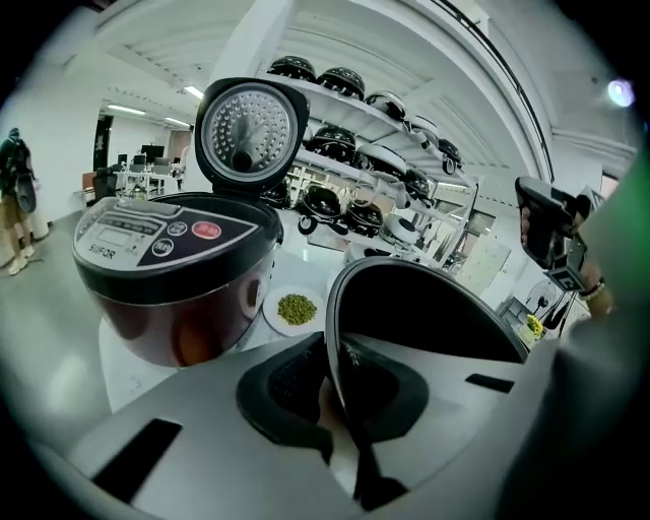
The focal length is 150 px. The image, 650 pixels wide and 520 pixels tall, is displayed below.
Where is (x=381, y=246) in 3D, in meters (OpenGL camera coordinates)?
(0.481, 0.114, -1.240)

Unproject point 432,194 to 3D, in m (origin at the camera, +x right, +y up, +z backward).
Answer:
(1.345, 0.814, -1.598)

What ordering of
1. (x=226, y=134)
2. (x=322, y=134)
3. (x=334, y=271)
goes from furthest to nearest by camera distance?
(x=334, y=271) > (x=322, y=134) > (x=226, y=134)

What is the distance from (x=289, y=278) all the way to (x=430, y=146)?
1.218 meters

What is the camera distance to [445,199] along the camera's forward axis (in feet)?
14.782

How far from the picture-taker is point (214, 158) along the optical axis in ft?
0.955

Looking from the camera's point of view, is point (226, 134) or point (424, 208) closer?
point (226, 134)

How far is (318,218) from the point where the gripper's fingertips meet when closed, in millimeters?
1019

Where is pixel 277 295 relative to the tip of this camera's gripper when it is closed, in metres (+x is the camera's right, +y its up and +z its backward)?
(-0.122, -0.034, -0.257)

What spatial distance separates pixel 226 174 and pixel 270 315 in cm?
35.6

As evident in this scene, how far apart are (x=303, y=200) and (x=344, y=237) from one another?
0.426 m

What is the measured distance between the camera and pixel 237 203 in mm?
316

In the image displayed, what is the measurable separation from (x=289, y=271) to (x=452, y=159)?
1.475 meters

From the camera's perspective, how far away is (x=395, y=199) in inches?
39.73

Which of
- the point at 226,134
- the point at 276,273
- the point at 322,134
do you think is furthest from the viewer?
the point at 322,134

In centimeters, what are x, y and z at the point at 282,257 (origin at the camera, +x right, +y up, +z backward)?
(-14.9, 0.9, -55.0)

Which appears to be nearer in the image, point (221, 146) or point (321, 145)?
point (221, 146)

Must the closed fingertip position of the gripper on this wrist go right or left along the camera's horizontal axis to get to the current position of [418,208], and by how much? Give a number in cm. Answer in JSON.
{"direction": "right", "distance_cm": 72.8}

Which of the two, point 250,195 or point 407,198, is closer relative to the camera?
point 250,195

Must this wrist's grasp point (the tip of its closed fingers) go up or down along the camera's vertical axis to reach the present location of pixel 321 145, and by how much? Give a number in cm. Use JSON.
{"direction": "up", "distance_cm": 76.9}

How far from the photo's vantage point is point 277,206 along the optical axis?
110.4cm

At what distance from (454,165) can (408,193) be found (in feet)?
1.603

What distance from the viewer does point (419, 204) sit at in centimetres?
103.4

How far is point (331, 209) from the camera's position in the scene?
3.644 ft

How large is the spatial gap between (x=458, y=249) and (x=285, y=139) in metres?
6.073

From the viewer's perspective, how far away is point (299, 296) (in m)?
0.387

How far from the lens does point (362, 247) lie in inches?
58.44
